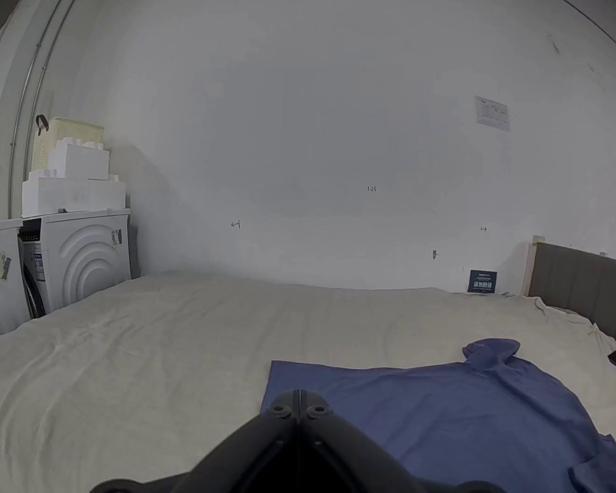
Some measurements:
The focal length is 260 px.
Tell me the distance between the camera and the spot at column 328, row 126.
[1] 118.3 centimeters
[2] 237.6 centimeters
[1]
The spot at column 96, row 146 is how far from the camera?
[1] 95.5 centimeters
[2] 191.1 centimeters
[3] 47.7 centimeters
[1]
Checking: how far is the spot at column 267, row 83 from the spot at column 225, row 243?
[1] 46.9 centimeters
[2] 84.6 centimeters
[2]
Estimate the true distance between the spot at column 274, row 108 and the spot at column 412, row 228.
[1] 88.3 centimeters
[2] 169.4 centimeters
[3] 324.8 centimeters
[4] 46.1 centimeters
[1]
